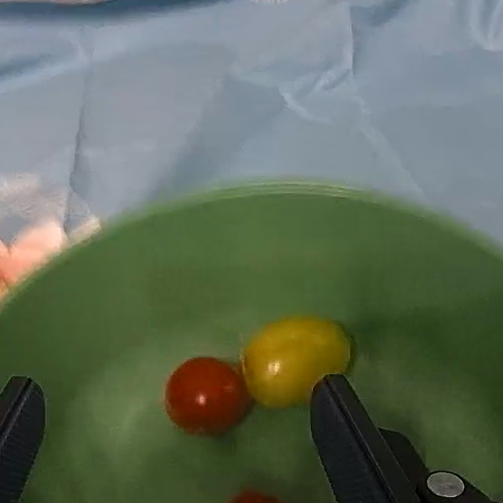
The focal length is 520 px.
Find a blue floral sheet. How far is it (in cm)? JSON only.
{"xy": [499, 55], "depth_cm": 38.3}
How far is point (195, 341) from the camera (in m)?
0.20
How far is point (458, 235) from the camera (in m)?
0.15
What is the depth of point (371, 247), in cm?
17.9
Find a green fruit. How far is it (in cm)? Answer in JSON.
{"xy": [289, 355], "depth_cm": 18.5}
